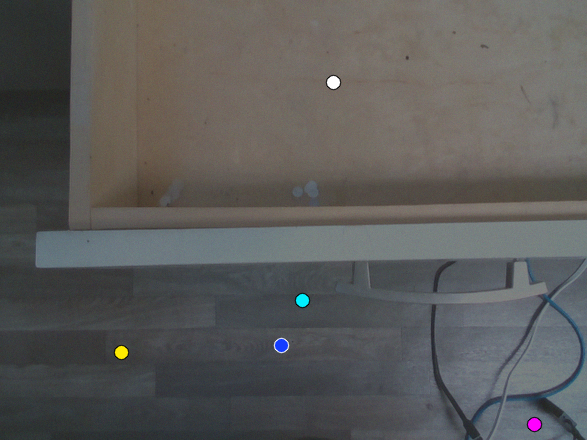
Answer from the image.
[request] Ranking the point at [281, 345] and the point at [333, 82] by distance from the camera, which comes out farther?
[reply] The point at [281, 345]
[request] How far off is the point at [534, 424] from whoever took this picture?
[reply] 1078 mm
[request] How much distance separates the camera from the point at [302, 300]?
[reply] 1107 mm
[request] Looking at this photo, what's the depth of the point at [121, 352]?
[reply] 1110 mm
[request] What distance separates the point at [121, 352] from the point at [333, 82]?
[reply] 874 mm
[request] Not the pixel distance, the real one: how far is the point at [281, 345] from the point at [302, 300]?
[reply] 97 mm
